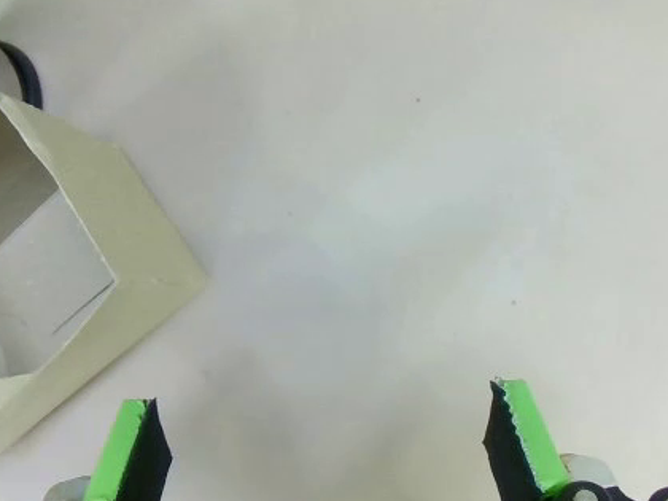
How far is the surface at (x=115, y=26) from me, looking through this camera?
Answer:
26.0cm
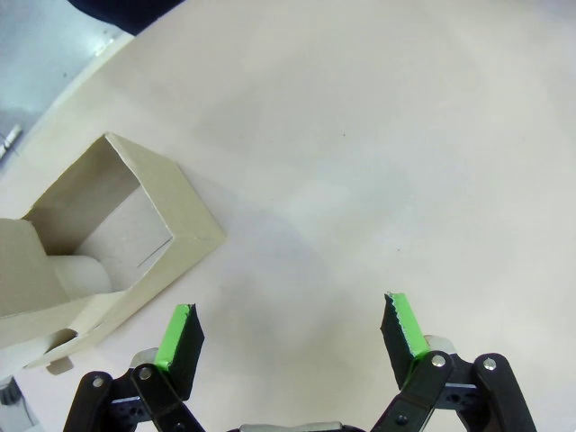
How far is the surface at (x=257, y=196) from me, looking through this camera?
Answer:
24.5cm
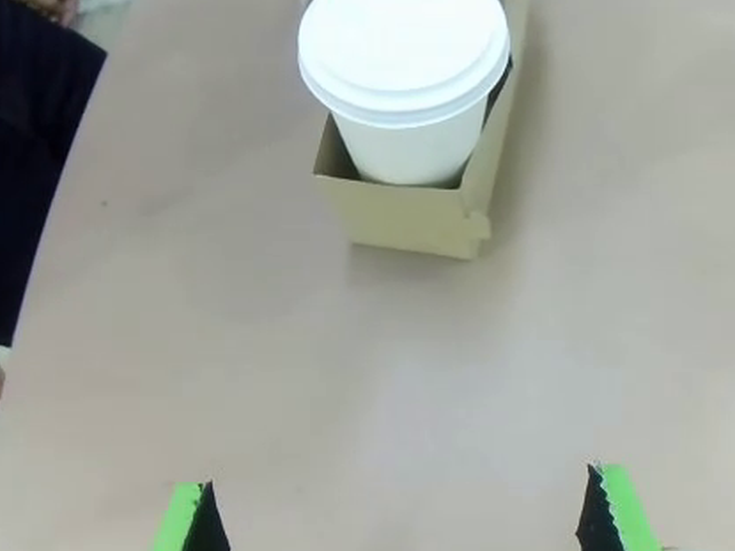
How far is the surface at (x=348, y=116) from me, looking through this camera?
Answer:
26.7cm
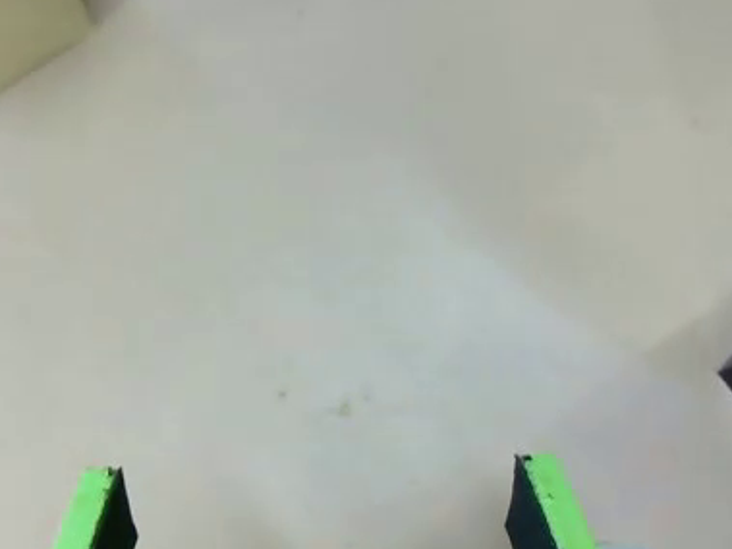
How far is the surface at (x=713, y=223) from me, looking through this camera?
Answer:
29.2cm
